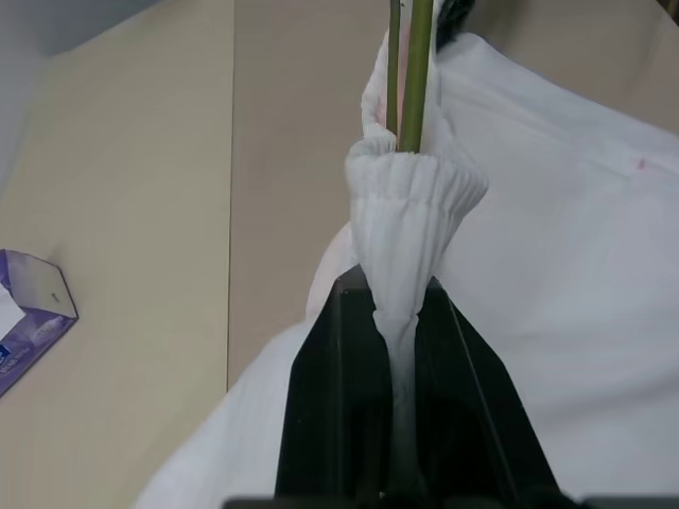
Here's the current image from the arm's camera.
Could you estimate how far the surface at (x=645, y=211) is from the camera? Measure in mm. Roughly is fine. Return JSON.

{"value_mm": 236}

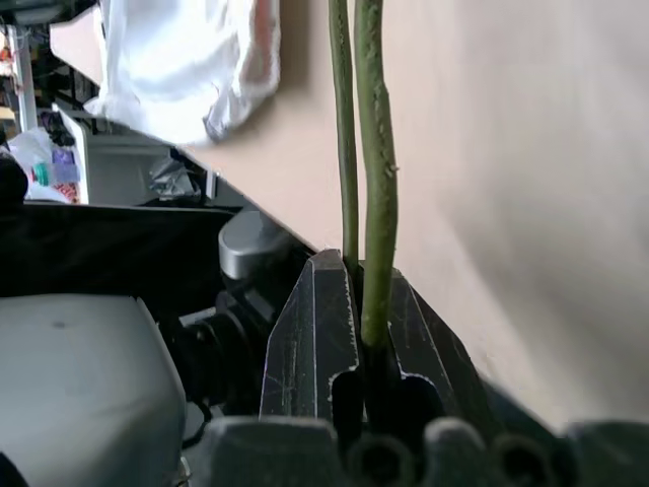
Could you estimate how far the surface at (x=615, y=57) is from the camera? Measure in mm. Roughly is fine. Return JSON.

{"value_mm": 94}

